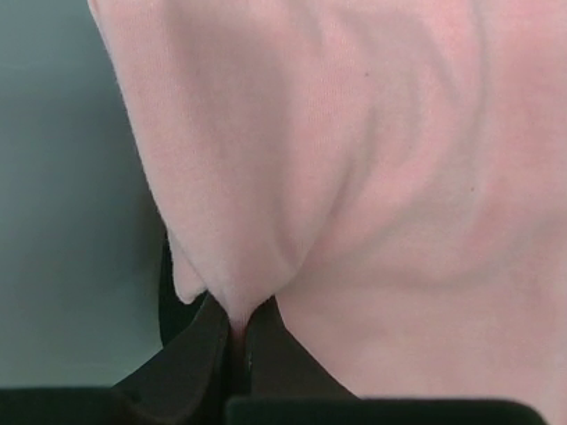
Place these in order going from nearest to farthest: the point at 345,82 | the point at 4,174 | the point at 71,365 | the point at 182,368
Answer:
1. the point at 182,368
2. the point at 345,82
3. the point at 4,174
4. the point at 71,365

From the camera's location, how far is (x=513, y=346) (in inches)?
6.84

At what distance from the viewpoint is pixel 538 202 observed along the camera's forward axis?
6.68 inches

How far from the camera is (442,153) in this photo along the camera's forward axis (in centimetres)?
16.1

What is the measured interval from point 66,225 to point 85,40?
88 millimetres

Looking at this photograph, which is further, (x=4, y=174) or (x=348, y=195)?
(x=4, y=174)

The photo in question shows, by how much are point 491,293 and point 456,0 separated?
0.089 metres

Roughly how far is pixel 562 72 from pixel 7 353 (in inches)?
9.35

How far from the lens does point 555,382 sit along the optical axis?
0.179 m

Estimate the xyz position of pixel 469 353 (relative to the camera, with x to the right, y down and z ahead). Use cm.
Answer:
(5.8, 4.4, 17.1)

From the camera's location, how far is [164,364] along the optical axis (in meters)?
0.086

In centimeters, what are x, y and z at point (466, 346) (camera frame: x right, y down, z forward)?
(5.7, 4.2, 17.1)

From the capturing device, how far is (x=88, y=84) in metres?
0.259

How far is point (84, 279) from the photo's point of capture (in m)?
0.271

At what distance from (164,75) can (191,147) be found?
0.70 inches

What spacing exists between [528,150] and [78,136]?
195 mm

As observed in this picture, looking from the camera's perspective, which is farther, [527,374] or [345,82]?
[527,374]

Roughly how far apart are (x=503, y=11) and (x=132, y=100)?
4.41 inches

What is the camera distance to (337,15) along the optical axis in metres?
0.152

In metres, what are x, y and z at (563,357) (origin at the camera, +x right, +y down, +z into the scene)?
(0.091, 0.047, 0.178)

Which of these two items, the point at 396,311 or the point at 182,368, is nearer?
the point at 182,368

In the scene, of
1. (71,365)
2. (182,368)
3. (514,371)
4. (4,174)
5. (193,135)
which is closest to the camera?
(182,368)

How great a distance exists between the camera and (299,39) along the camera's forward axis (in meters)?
0.148
